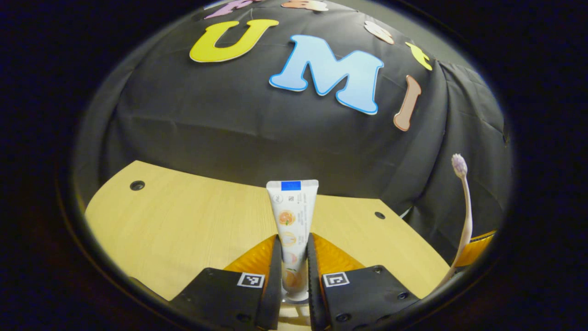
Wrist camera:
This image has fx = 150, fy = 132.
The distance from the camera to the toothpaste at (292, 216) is 104 millimetres.
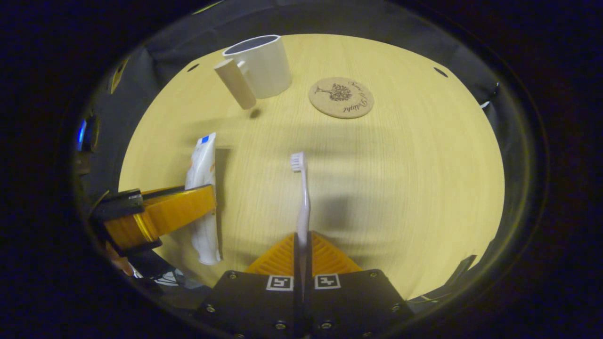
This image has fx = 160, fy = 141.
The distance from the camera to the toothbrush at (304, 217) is 150 millimetres.
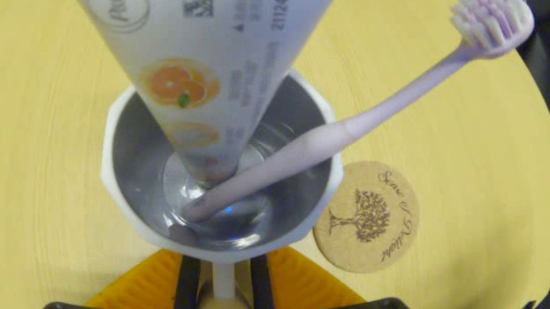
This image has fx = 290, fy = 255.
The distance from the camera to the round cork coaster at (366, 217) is 213 millimetres.
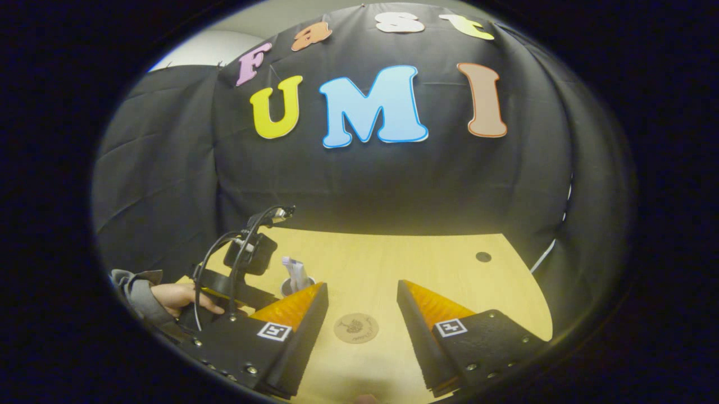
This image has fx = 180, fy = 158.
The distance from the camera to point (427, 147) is 492 millimetres.
